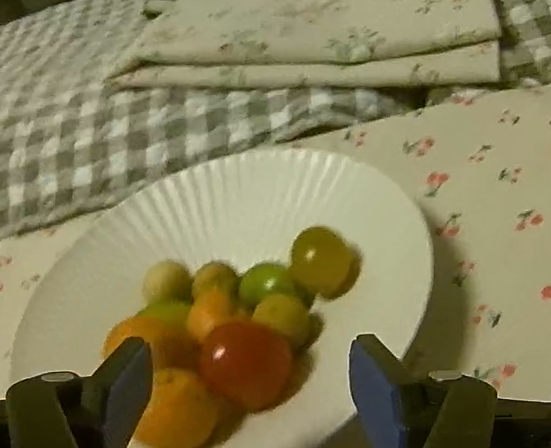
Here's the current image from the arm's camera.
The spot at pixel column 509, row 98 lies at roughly 348 mm from the camera.
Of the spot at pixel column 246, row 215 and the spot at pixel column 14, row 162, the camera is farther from the spot at pixel column 14, row 162.
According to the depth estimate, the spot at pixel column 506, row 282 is 263 mm from the camera.
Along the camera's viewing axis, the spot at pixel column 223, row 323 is 248 mm out.
